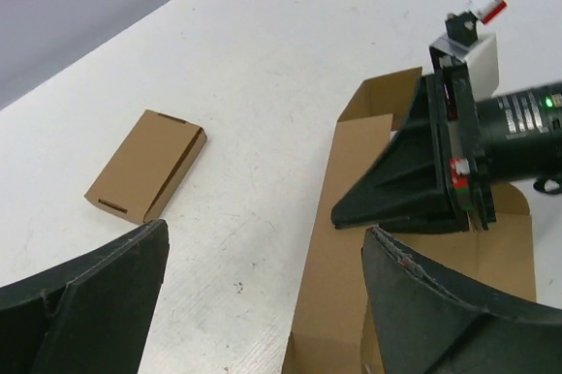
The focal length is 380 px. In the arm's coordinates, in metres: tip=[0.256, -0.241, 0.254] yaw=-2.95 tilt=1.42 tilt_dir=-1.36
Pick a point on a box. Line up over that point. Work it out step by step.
Box: pixel (135, 188)
Spot straight below the gripper: (295, 336)
Gap right in the image ≈ -0.174 m
Gap up in the image ≈ 0.150 m
Image right, in the arm's axes = (cos(yaw), sin(yaw)) = (cos(-2.95), sin(-2.95)) = (-0.982, -0.190)
Image up, in the arm's axes = (-sin(yaw), cos(yaw)) = (0.190, -0.982)
Move = gap right × image right + gap up × image up = -0.174 × (-0.982, -0.190) + 0.150 × (0.190, -0.982) = (0.199, -0.114) m
New position = tip + move = (0.256, -0.241) + (0.199, -0.114) = (0.455, -0.355) m
Distance to move = √(0.199² + (-0.114)²) = 0.229 m
Lined up to begin with (within 0.02 m)? 0.229 ≥ 0.02, so no
